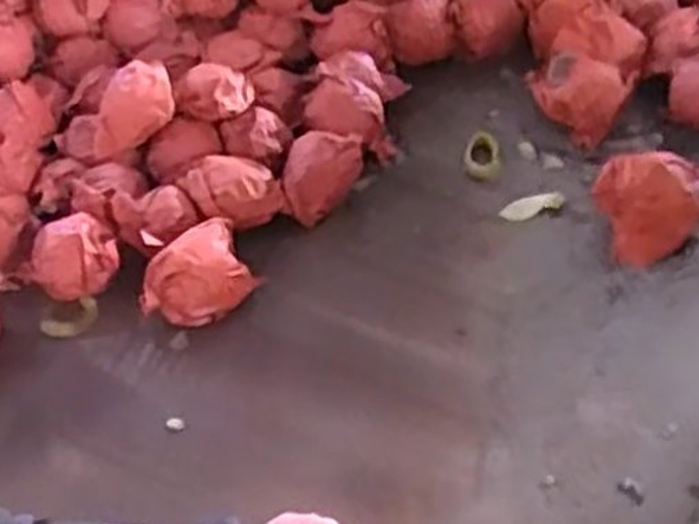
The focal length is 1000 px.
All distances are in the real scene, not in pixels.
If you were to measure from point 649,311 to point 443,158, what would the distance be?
0.298 meters

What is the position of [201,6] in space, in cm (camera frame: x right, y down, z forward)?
(-18.9, -32.6, 127.8)

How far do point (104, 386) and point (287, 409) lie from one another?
0.196 metres

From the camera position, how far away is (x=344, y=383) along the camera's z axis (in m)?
0.988

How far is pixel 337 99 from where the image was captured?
1143 millimetres

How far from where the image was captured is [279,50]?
122.4 centimetres

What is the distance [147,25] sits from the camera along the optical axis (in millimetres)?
1275

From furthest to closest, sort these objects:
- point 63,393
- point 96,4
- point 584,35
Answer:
point 96,4 → point 584,35 → point 63,393

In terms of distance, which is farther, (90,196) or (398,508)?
(90,196)

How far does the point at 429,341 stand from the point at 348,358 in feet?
0.275

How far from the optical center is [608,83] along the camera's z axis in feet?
3.683

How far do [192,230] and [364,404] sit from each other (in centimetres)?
26.0

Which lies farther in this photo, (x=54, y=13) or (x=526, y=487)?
(x=54, y=13)

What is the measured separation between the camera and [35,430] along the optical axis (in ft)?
3.244

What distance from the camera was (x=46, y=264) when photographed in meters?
1.053

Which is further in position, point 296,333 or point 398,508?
point 296,333

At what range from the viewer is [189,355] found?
102.9 cm

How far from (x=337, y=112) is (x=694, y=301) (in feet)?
1.448

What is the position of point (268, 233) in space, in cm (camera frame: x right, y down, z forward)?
(-9.0, -3.1, 110.6)

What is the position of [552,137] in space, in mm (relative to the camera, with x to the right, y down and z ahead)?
(238, -145, 1181)

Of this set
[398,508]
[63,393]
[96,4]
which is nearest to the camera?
[398,508]

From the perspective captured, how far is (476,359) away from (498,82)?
40.0 centimetres

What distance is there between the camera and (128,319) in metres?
1.054
